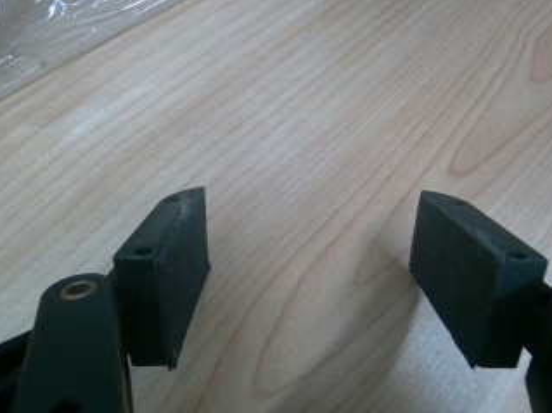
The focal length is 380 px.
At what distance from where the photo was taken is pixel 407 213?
11.7cm

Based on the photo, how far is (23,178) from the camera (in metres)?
0.116

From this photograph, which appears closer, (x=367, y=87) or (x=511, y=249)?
(x=511, y=249)

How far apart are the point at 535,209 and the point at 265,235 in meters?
0.087

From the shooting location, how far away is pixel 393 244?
4.42 inches

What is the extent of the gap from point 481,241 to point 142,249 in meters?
0.063

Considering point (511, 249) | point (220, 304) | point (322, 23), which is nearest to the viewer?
point (511, 249)

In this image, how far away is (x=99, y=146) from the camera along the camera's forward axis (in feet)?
0.400

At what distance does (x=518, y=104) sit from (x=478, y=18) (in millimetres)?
46

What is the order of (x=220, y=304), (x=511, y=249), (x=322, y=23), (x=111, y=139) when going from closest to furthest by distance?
(x=511, y=249) → (x=220, y=304) → (x=111, y=139) → (x=322, y=23)

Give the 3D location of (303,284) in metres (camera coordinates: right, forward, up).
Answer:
(0.008, 0.106, -0.022)

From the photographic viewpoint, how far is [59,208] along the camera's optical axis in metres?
0.112

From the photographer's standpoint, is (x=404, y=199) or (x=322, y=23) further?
(x=322, y=23)

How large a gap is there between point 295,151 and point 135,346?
7.8 cm

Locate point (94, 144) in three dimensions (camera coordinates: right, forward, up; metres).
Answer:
(-0.059, 0.122, 0.020)

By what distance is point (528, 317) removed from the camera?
66 mm

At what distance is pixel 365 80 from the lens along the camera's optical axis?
13.9 centimetres

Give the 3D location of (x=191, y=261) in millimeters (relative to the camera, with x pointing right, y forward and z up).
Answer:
(-18, 81, -12)

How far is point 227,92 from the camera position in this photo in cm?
13.4

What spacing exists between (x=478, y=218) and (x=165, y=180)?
0.087 metres

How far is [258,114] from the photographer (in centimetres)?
13.0

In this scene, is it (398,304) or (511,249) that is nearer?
(511,249)

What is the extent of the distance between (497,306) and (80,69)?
14.6cm
